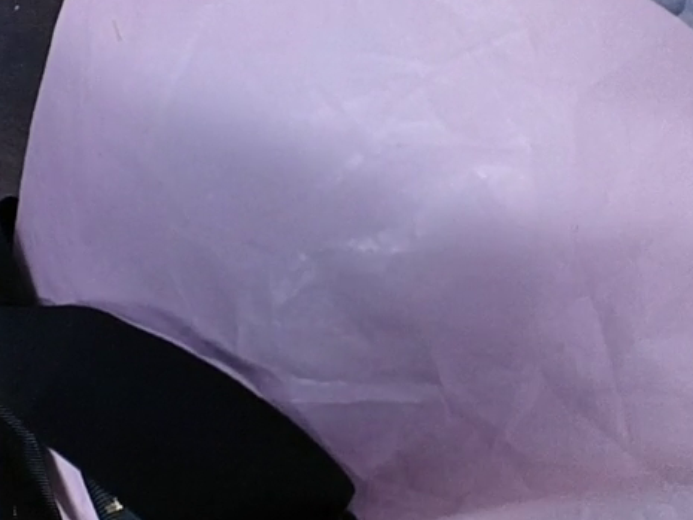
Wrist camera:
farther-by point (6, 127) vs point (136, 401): 10.1 cm.
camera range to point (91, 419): 8.8 cm.
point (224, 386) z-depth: 8.9 cm.
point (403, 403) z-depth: 8.4 cm.
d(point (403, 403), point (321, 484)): 2.1 cm.
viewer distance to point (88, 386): 8.9 cm.
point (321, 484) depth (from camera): 8.5 cm.
